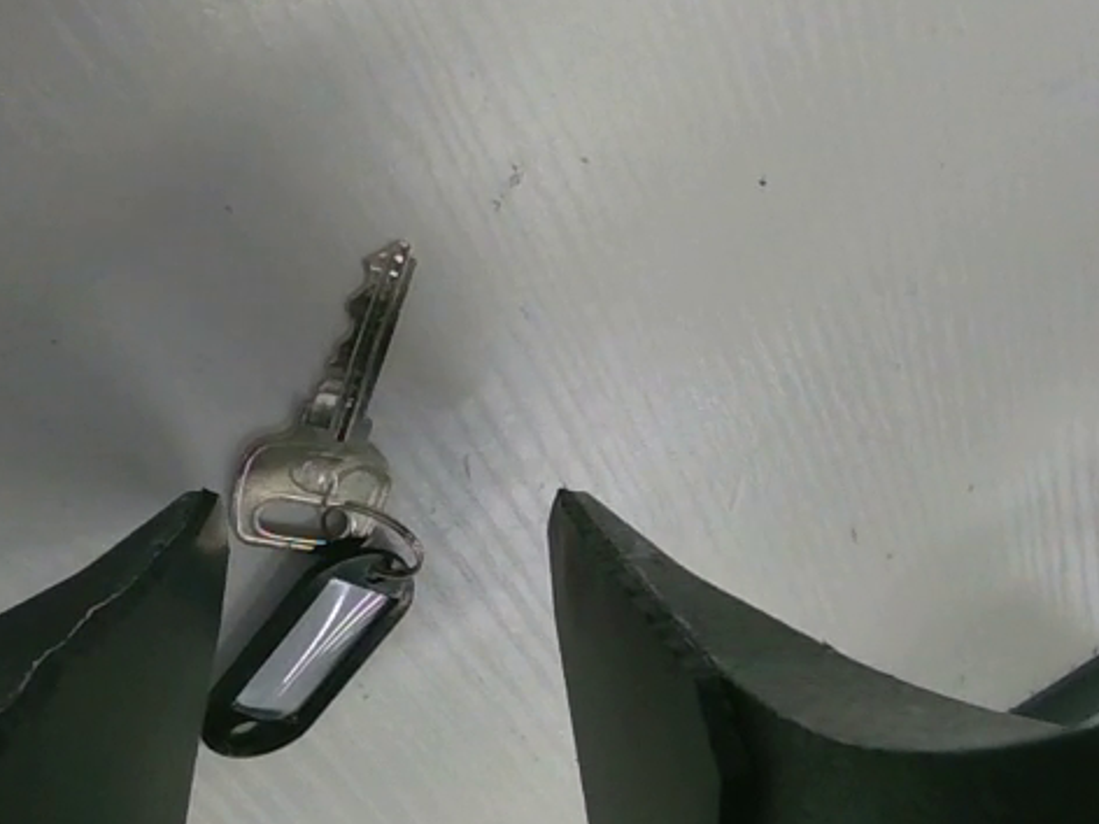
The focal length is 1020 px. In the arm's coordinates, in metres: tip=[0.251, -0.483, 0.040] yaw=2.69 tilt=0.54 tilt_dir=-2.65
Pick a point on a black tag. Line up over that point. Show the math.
Black tag: at (317, 624)
Going straight down, the gripper lands at: (364, 464)
Error right in the picture ≈ -0.009 m
Error up in the picture ≈ -0.029 m
Picture right, in the arm's axes = (cos(yaw), sin(yaw)) = (cos(2.69), sin(2.69)) = (-0.900, 0.436)
Picture up, in the arm's axes = (-sin(yaw), cos(yaw)) = (-0.436, -0.900)
Move = error right · picture right + error up · picture up = -0.009 · (-0.900, 0.436) + (-0.029) · (-0.436, -0.900) = (0.021, 0.022) m
New position = tip + move = (0.251, -0.483) + (0.021, 0.022) = (0.272, -0.461) m
Length of the move = √(0.021² + 0.022²) = 0.030 m
Lined up before the move (within 0.02 m)? 0.030 ≥ 0.02, so no
